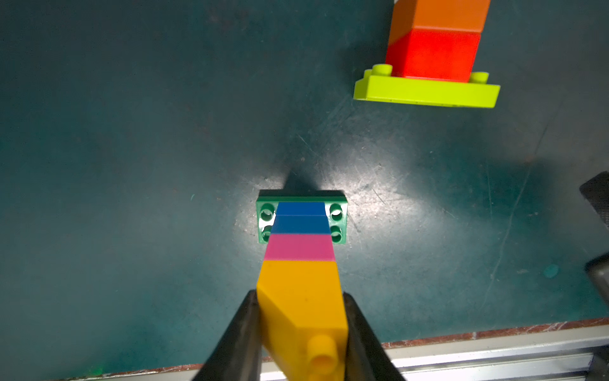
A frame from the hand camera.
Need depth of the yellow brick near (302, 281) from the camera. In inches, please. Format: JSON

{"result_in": 2.9}

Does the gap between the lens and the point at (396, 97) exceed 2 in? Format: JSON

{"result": true}

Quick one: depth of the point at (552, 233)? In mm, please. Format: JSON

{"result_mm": 143}

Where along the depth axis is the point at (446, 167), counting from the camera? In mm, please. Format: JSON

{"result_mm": 132}

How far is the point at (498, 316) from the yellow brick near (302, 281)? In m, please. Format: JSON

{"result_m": 0.194}

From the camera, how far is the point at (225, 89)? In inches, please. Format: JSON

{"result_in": 4.8}

